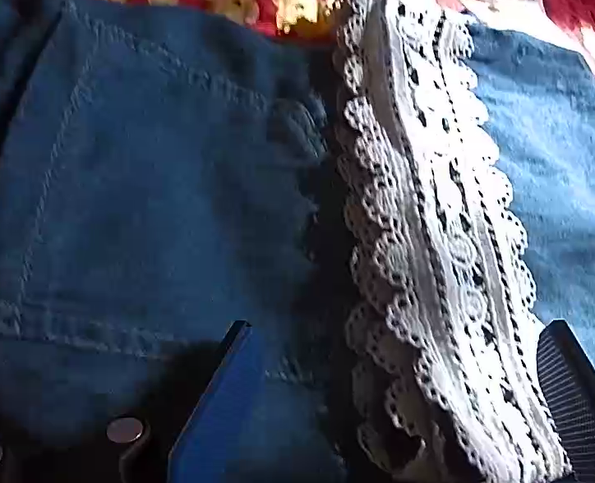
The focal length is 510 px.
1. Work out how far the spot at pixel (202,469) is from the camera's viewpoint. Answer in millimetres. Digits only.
83
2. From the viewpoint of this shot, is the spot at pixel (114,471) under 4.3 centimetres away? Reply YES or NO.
NO
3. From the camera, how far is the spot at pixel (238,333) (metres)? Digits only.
0.110
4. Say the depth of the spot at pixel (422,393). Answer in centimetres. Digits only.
12.5
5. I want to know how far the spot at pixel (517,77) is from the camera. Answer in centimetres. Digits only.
22.1
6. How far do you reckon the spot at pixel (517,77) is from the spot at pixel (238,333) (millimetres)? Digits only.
191
